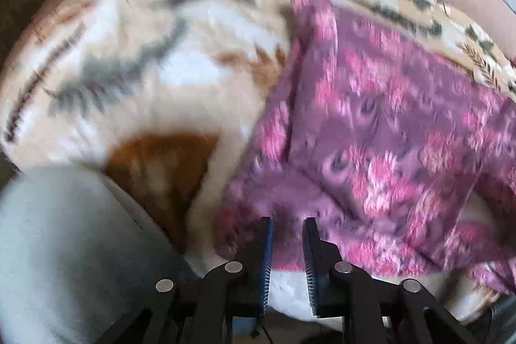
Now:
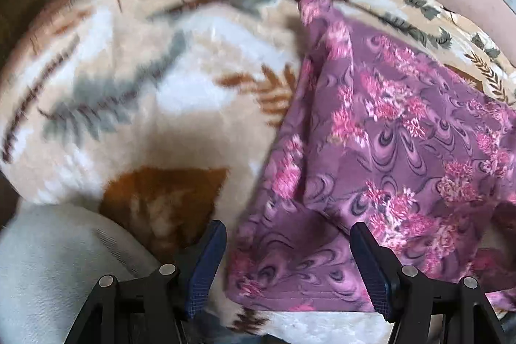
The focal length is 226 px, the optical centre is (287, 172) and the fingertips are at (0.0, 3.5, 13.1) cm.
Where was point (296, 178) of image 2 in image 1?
[283, 141]
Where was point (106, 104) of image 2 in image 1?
[112, 80]
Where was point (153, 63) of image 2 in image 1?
[155, 45]
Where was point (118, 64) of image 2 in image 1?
[124, 46]
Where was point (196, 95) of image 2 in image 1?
[194, 71]
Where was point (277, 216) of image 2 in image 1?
[264, 173]
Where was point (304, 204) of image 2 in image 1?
[289, 163]
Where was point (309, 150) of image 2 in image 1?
[295, 116]
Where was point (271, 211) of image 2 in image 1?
[258, 168]
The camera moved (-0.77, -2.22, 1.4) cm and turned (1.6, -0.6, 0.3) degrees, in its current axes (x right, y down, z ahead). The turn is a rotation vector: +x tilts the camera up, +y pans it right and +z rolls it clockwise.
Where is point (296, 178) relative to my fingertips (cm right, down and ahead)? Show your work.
Match in image 1: (283, 141)
Lens distortion: small
With the camera's turn undone = (283, 141) rotated by (-1.6, 0.6, -0.3) degrees = (285, 147)
Parallax in y = 147 − 178 = -31 px
Pixels from centre = 147 − 172 = -25 px
Depth = (focal length × move down − pixels from centre × move ahead) ÷ parallax = (226 × (-2.22) − (-25) × 1.4) ÷ (-31) = (-501.72 − (-35)) ÷ (-31) = -466.72 ÷ (-31) = 15.1 cm
Right of the camera = (x − centre x) × depth ÷ focal length = (296 − 287) × 15.1 ÷ 226 = 0.6 cm
Down from the camera = (y − centre y) × depth ÷ focal length = (178 − 172) × 15.1 ÷ 226 = 0.4 cm
From the fingertips = (right, down, depth) − fingertips = (0.6, 0.4, 15.1) − (0.0, 3.5, 13.1) = (0.6, -3.1, 2.0) cm
Between the fingers? no
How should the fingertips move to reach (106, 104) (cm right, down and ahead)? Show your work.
Match in image 1: (112, 80)
Lens distortion: too large to triangulate
Depth by eye ≈ 14.0 cm
Right of the camera ≈ -15.4 cm
Down from the camera ≈ -5.8 cm
From the fingertips = (right, down, depth) − fingertips = (-15.4, -5.8, 14.0) − (0.0, 3.5, 13.1) = (-15.4, -9.3, 0.9) cm
Between the fingers? no
